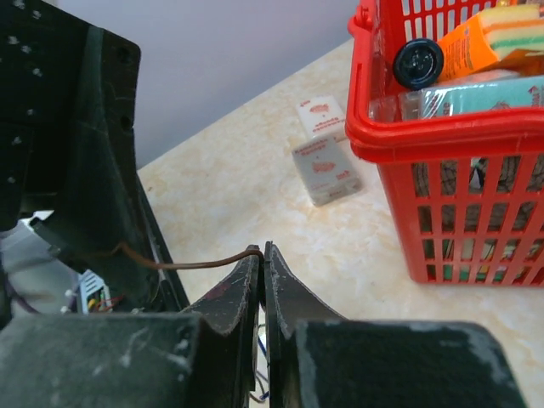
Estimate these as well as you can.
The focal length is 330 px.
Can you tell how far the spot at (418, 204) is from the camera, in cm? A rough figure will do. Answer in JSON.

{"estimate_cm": 23}

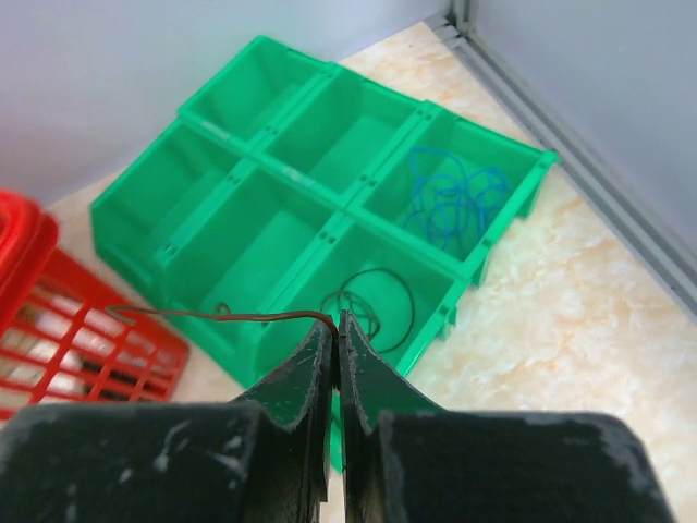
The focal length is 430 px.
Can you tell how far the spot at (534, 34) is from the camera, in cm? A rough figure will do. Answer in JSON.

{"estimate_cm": 49}

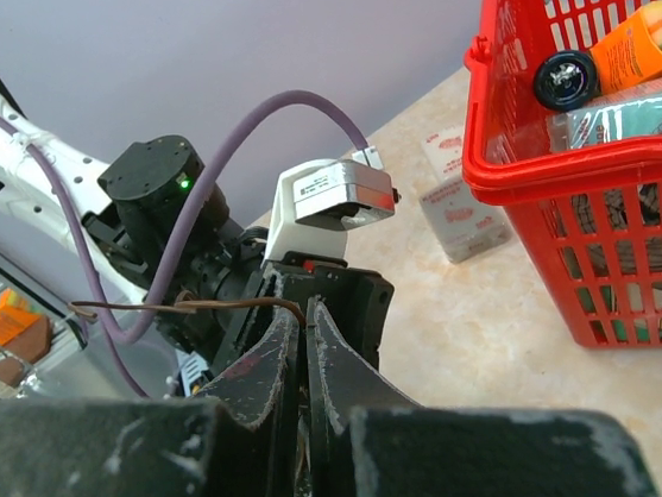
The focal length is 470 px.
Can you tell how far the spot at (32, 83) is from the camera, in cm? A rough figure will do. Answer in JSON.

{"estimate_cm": 63}

